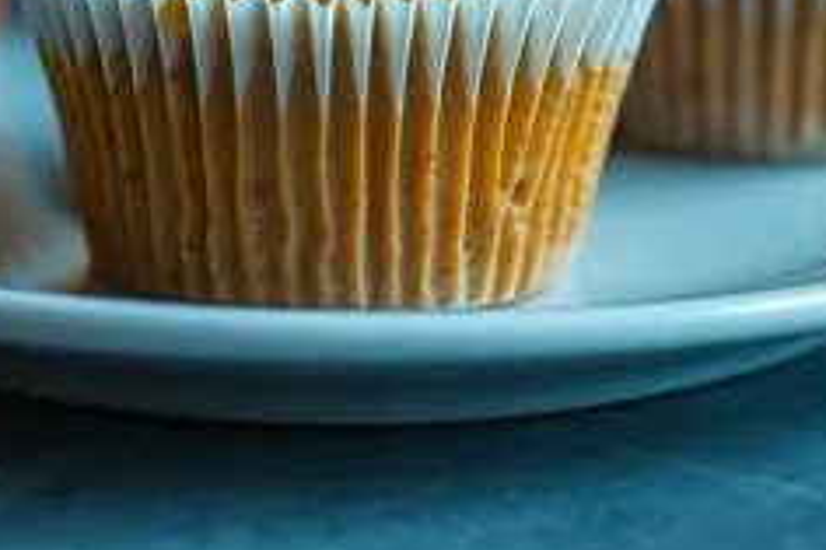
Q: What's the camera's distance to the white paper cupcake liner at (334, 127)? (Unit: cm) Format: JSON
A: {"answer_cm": 54.8}
